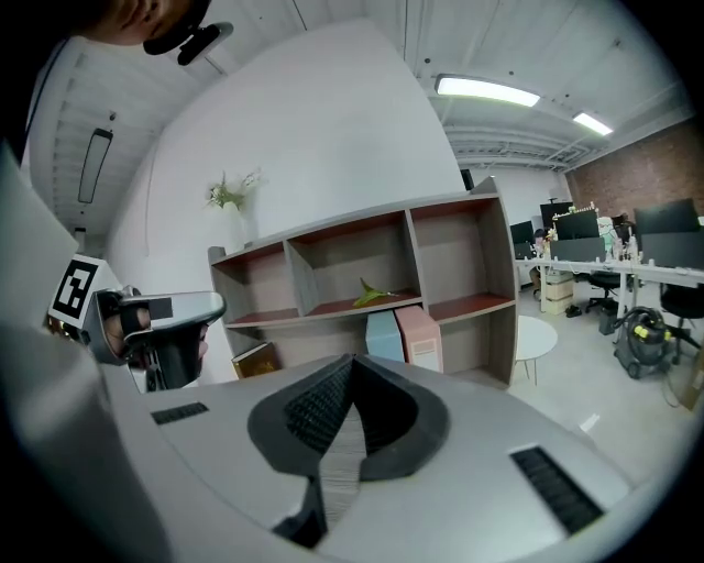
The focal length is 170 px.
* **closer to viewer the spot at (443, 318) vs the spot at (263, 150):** The spot at (443, 318).
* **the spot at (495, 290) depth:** 0.404 meters.
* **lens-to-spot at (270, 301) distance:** 0.567 meters.
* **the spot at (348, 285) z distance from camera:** 0.520 meters.
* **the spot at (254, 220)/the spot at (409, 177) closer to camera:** The spot at (409, 177).
